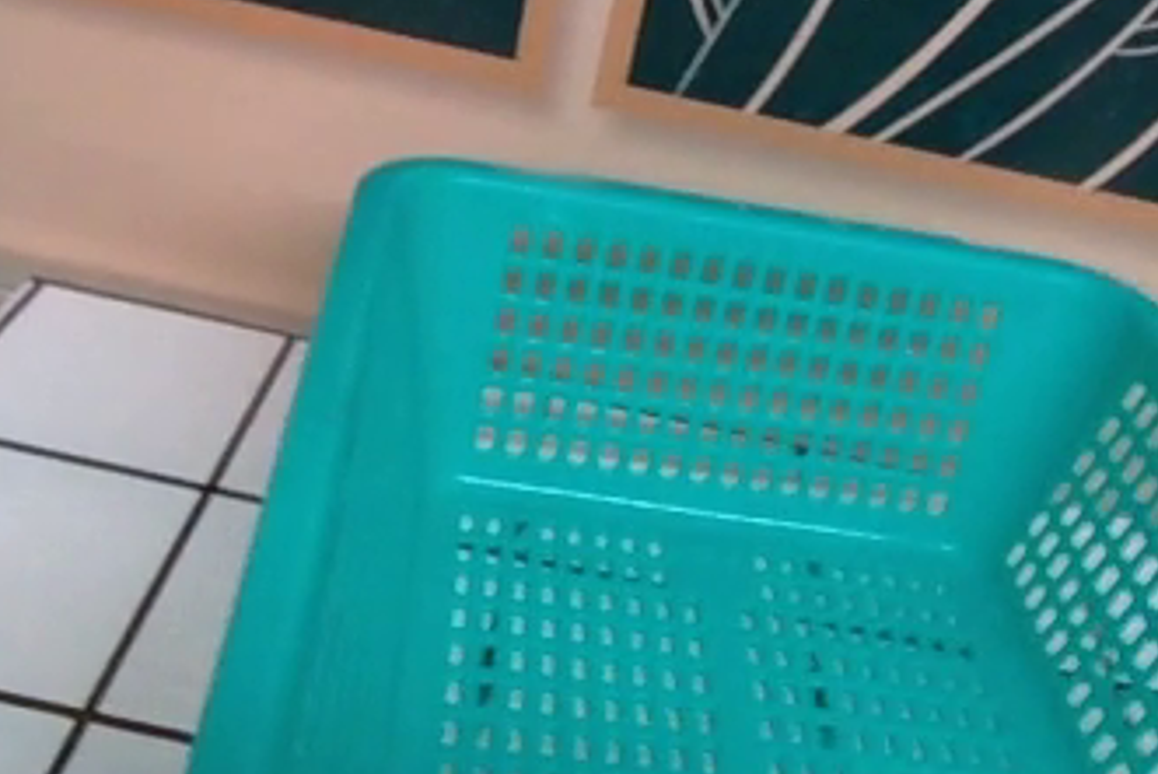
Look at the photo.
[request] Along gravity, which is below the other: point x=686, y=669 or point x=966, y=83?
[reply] point x=686, y=669
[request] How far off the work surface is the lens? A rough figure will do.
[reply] ~282 mm
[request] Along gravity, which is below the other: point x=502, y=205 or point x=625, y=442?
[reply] point x=625, y=442
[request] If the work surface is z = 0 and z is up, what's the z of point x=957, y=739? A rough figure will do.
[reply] ~0 mm
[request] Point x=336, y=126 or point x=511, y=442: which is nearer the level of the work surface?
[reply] point x=511, y=442
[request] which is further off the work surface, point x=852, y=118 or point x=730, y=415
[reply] point x=852, y=118
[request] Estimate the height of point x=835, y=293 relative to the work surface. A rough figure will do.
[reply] ~86 mm
